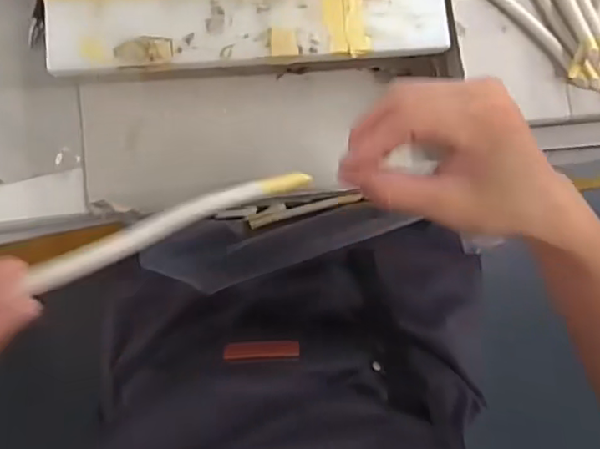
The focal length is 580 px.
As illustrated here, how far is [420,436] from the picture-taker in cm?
41.3

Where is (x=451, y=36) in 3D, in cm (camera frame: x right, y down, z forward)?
(11.7, -14.7, 43.3)

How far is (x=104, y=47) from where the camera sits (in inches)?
16.08

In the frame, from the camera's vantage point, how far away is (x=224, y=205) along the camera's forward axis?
305 mm

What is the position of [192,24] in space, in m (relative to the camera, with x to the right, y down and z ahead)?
(-0.080, -0.150, 0.413)

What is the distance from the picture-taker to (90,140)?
0.461 metres

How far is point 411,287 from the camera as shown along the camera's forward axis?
2.253ft

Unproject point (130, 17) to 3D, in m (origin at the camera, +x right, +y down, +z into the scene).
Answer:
(-0.125, -0.154, 0.411)

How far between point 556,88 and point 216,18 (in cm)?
26.6

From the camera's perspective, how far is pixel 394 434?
1.343 feet

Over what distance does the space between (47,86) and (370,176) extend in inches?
11.53

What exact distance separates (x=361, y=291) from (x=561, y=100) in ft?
1.021

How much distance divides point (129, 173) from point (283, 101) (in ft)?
0.454

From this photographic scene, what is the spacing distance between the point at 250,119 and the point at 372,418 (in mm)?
245

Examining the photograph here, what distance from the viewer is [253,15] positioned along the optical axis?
417 mm

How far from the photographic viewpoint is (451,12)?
431mm

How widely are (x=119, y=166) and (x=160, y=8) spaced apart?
0.129m

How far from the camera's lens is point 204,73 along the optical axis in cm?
47.4
